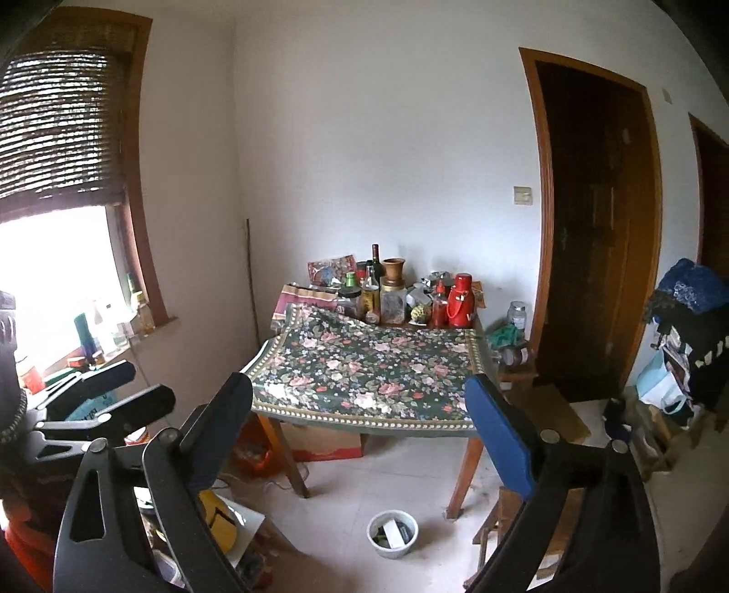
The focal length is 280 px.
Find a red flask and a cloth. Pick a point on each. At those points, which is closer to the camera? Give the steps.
Red flask: pixel (461, 303), depth ≈ 93.5 cm
Cloth: pixel (332, 369), depth ≈ 82.3 cm
Comparison: 82.3 < 93.5
Closer to the camera: cloth
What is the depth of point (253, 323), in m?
1.553
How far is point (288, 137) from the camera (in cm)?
121.6
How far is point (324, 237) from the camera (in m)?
1.366
